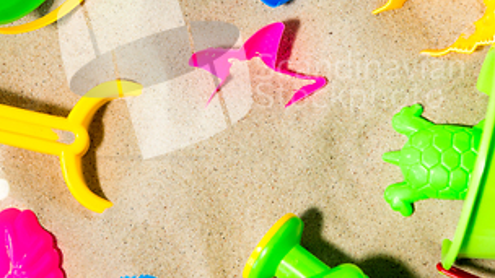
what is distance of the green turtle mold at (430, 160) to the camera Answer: The depth at the green turtle mold at (430, 160) is 42.3 cm.
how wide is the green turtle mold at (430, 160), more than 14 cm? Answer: no
